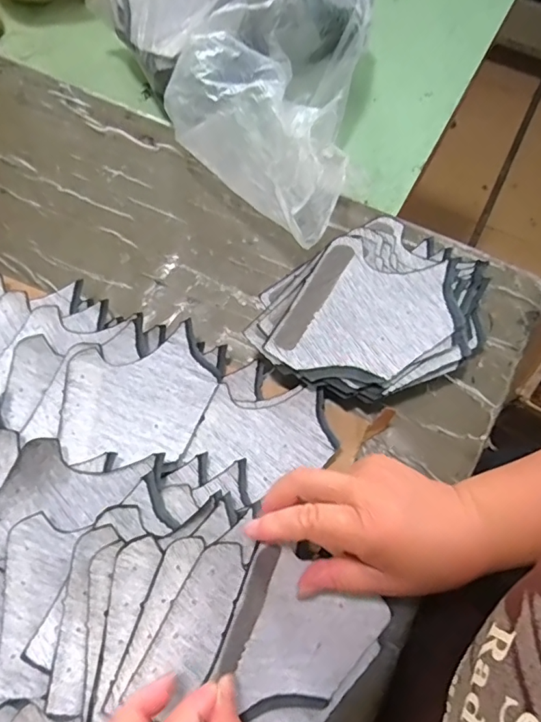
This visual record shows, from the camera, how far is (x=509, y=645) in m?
0.235

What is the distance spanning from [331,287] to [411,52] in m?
0.367

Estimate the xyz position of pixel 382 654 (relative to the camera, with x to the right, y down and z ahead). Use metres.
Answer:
(0.072, 0.189, 0.320)

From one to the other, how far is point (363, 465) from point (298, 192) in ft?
0.621

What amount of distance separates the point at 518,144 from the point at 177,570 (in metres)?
1.587

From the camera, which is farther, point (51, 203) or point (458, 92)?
point (458, 92)

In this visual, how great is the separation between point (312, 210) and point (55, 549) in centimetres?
29.6

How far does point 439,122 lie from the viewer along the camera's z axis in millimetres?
519

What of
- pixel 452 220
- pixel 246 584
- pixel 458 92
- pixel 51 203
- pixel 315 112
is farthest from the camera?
pixel 452 220

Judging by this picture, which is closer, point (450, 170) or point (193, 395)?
point (193, 395)

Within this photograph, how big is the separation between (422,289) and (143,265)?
230mm

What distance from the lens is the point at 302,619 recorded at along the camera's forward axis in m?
0.312

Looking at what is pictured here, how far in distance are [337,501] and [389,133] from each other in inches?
15.95

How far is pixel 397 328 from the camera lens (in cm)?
35.7

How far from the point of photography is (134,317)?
1.224 ft

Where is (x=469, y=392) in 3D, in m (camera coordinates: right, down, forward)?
(0.150, 0.024, 0.376)

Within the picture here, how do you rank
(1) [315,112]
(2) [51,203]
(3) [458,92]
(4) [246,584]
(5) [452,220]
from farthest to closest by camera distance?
1. (5) [452,220]
2. (3) [458,92]
3. (2) [51,203]
4. (1) [315,112]
5. (4) [246,584]

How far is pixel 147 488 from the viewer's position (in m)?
0.332

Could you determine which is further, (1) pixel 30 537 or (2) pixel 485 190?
(2) pixel 485 190

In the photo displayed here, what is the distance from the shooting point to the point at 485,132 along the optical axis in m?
1.456

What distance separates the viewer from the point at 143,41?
482 mm

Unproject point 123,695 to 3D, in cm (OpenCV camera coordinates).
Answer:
(-8.6, 19.4, 28.9)

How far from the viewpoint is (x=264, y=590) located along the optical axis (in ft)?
0.981
